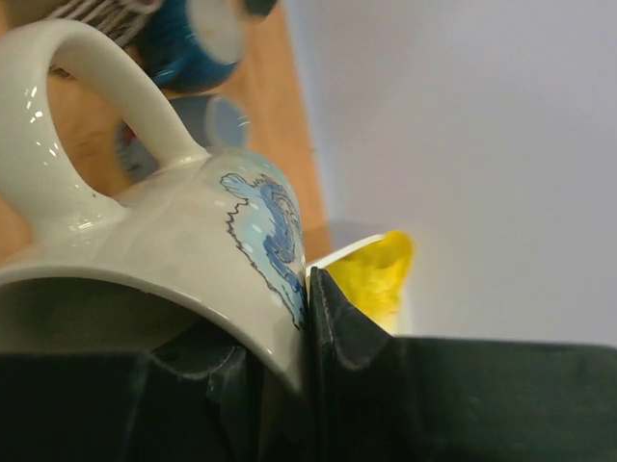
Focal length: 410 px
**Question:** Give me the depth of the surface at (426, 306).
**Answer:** ~58.8 centimetres.

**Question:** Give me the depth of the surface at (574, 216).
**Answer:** ~48.4 centimetres.

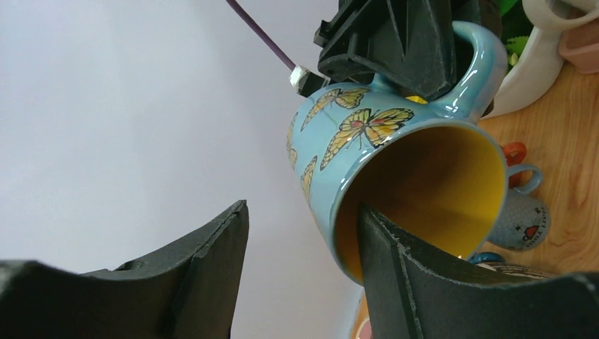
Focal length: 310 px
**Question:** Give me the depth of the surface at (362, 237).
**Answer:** ~13.3 centimetres.

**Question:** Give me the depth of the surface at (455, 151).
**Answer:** ~15.2 centimetres.

